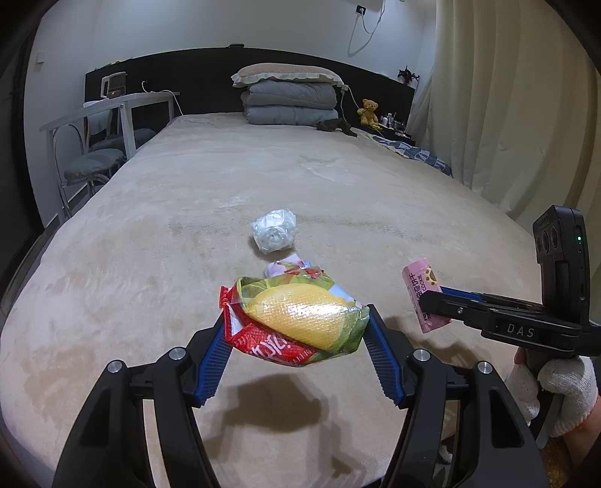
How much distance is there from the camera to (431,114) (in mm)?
1515

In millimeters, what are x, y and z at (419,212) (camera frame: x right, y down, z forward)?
(263, -87, 469)

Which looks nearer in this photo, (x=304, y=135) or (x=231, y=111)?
(x=304, y=135)

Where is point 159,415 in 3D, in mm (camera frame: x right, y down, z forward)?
(-39, 44, 42)

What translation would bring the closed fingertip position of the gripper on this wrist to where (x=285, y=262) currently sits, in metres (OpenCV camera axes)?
(-0.018, -0.021, 0.130)

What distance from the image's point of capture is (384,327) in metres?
0.09

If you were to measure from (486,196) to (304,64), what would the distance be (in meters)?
1.64

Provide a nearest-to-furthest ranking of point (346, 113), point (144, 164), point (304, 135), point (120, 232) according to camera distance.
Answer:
point (120, 232), point (144, 164), point (304, 135), point (346, 113)

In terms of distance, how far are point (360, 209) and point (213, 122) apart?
1.20 meters

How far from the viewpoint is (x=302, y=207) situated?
390 mm

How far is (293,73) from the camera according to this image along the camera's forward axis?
1.13 metres

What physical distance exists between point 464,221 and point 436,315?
49.8 cm

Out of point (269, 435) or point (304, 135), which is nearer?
point (269, 435)

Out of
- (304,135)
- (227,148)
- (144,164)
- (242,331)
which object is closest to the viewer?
(242,331)

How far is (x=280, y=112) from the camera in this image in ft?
4.05

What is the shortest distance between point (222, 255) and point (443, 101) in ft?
6.71

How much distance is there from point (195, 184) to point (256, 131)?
0.69 meters

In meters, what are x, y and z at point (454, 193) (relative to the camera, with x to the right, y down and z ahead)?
(0.587, -0.222, 0.736)

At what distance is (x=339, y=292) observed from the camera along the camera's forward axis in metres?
0.11

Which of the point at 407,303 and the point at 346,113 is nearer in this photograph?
the point at 407,303

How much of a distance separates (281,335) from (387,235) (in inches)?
12.75

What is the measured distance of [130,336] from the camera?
0.545ft

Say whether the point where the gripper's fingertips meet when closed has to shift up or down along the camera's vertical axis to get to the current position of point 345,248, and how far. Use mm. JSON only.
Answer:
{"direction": "up", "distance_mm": 38}

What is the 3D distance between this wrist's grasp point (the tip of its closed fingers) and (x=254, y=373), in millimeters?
90

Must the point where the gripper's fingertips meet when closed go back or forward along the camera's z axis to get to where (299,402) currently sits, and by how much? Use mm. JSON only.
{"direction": "forward", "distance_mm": 30}

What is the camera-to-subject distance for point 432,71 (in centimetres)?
135.9

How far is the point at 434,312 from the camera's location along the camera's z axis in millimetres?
164
